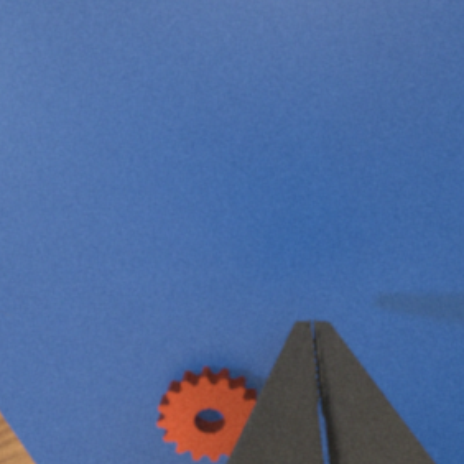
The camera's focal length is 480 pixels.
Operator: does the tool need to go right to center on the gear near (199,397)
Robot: No
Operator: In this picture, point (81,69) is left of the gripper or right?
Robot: Confirmed: left.
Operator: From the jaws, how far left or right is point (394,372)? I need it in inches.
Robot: I'd say 1.4in right.
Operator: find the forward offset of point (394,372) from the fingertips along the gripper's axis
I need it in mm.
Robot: Roughly 28mm.
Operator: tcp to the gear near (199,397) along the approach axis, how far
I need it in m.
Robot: 0.017m along the approach axis.
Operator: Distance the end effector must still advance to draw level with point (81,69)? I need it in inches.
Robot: Approx. 0.9in.
